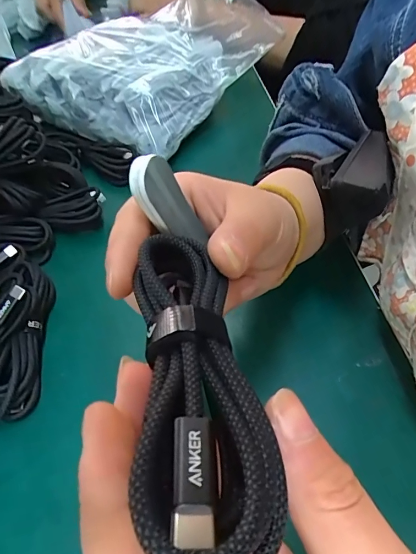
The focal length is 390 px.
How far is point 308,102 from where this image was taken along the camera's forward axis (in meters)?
0.295

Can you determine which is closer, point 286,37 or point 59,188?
point 59,188

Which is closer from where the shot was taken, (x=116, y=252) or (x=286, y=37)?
(x=116, y=252)

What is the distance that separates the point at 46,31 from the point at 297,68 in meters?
0.553

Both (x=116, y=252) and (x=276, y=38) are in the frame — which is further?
(x=276, y=38)

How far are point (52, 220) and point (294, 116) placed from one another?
0.218 m

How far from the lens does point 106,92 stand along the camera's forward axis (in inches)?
16.83

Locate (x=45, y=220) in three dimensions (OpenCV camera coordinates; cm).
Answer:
(-13.9, -4.7, 34.6)

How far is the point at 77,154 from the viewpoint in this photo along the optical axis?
16.19 inches

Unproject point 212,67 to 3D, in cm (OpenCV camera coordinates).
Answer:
(0.6, -23.3, 46.2)

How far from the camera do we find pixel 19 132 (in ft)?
1.077

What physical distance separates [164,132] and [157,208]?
0.285 m

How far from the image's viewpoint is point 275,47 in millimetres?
540

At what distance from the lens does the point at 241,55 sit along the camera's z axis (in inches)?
19.98

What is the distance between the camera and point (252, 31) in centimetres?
52.8

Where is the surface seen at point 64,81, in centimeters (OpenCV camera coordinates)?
(-14.7, -20.0, 42.8)

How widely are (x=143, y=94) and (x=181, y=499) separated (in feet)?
1.327

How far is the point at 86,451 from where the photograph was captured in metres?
0.081

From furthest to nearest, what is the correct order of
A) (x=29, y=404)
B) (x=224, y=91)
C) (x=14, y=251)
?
(x=224, y=91), (x=14, y=251), (x=29, y=404)

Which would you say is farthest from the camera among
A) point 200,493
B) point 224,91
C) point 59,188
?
point 224,91

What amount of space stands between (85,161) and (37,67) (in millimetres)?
124

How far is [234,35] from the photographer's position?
1.663 feet

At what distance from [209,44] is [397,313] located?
39.2cm
